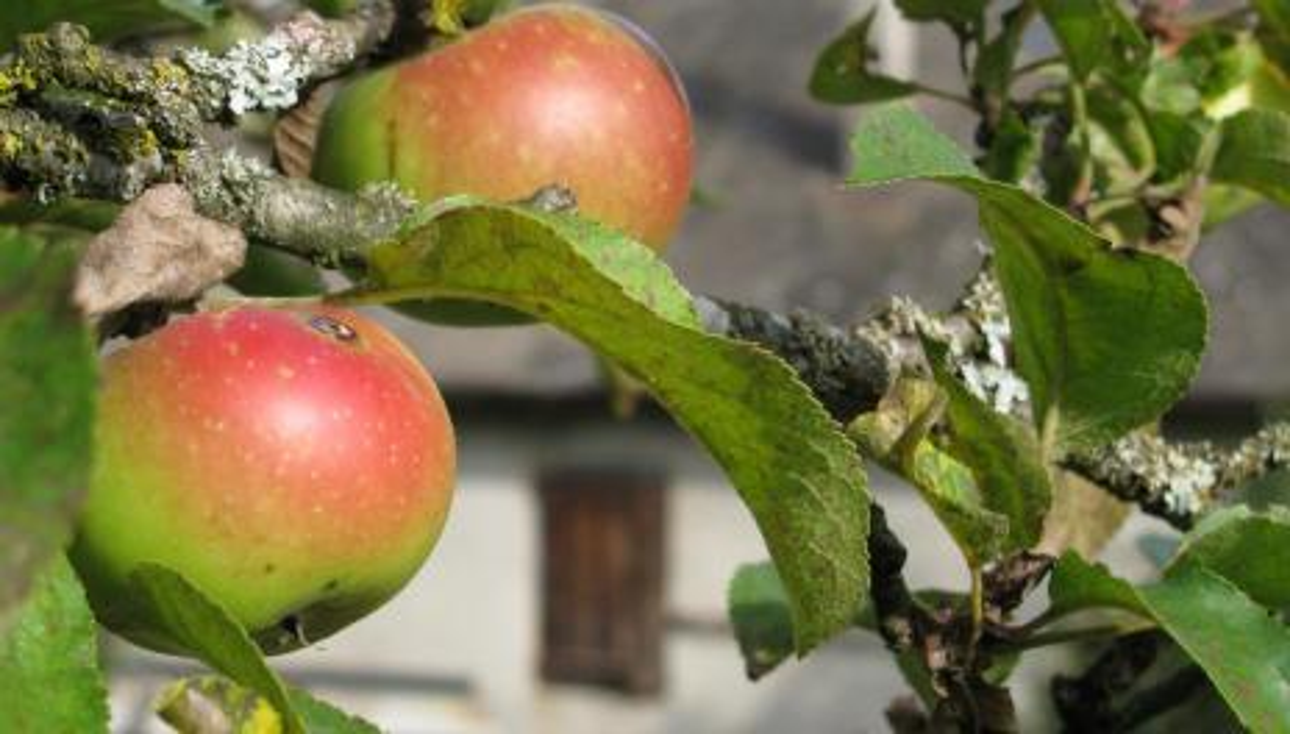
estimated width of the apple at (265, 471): 0.069 m
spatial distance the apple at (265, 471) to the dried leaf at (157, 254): 0.044 m
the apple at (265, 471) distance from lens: 0.645 m
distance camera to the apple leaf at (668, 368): 0.633 m
